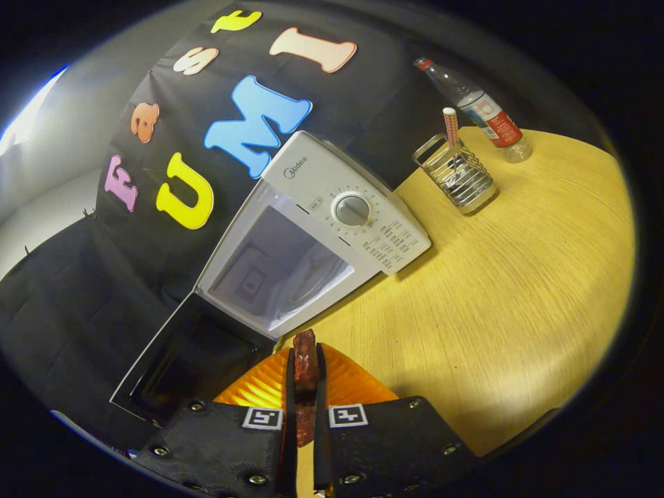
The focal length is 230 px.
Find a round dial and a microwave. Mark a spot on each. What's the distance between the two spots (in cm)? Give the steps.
Round dial: at (353, 208), depth ≈ 24.4 cm
Microwave: at (322, 230), depth ≈ 28.1 cm
Gap in the image plane ≈ 4.0 cm
Depth gap = 28.1 - 24.4 = 3.7 cm
Distance = √(gap in the image plane² + depth gap²) = √(4.0² + 3.7²) = 5.4 cm
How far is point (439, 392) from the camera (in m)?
0.14
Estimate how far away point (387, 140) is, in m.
0.51
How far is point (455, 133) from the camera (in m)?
0.18
